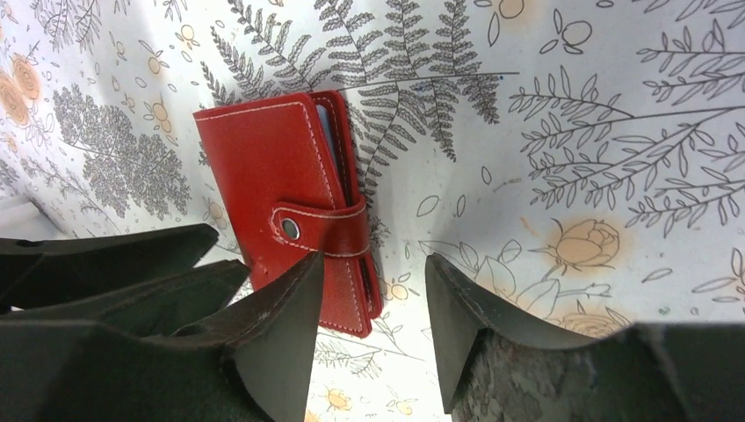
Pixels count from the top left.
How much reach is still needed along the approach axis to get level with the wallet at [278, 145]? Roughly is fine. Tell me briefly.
3 centimeters ahead.
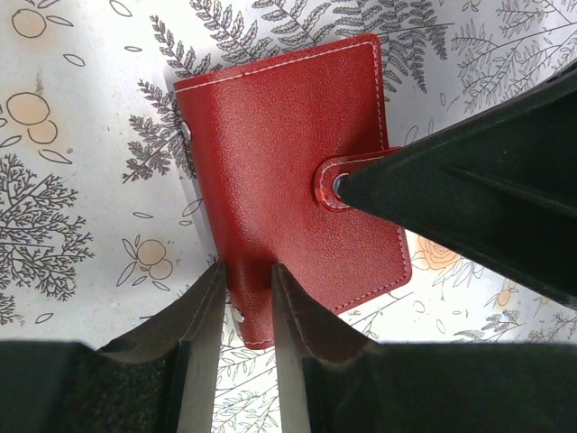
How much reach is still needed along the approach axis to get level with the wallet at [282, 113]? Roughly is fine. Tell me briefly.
3 centimeters ahead.
